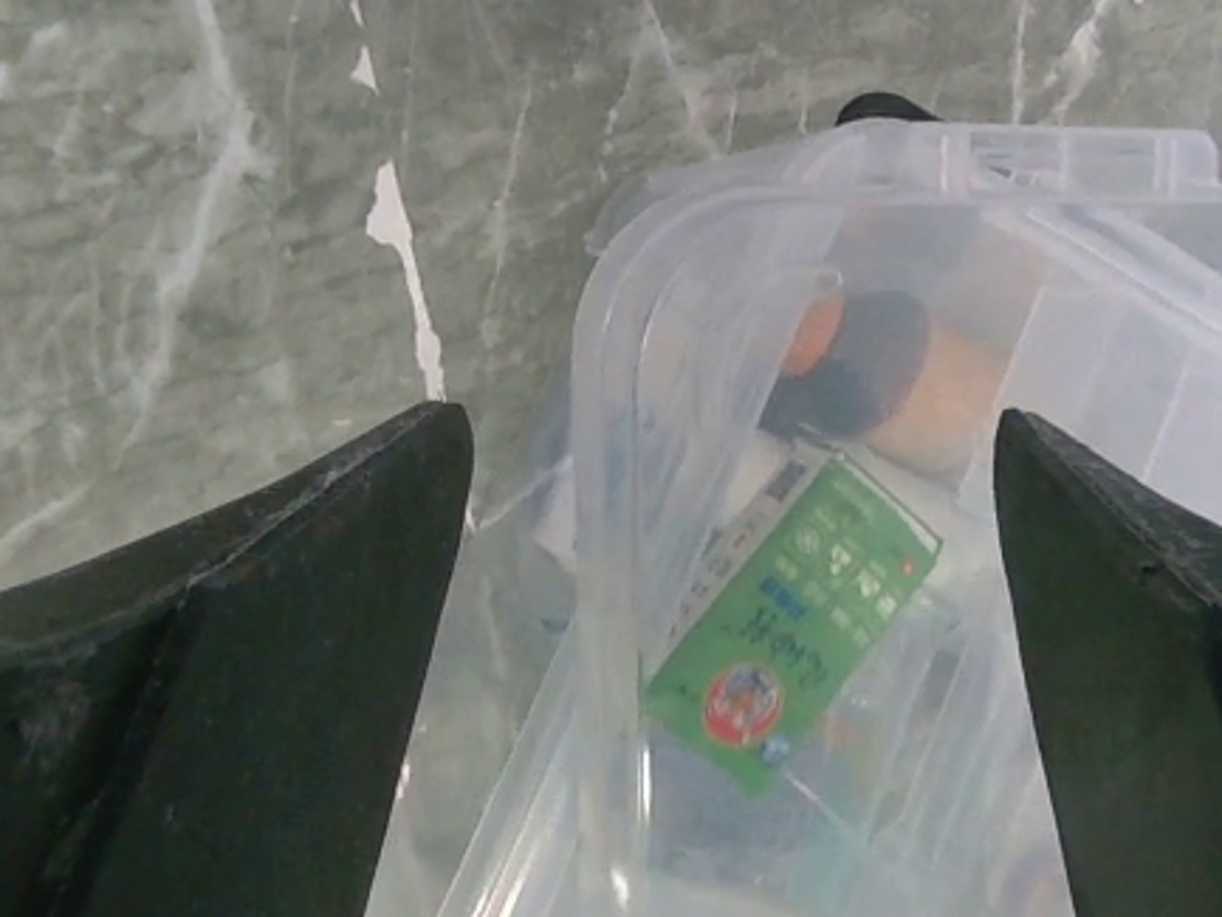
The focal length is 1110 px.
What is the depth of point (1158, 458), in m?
0.233
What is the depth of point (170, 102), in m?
0.260
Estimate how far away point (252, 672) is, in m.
0.089
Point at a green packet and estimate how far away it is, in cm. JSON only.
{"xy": [805, 585], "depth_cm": 19.8}
